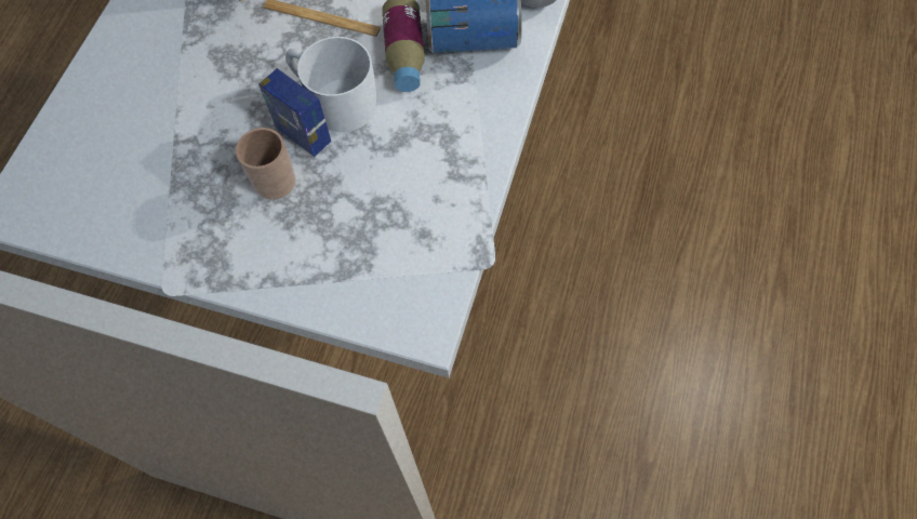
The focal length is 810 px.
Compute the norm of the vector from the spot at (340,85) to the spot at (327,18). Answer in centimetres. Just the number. 10.7
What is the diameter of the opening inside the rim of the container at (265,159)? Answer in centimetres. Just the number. 4.6
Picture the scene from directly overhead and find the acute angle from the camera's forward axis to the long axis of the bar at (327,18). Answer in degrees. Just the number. 68
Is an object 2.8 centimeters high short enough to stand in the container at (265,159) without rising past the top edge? Yes.
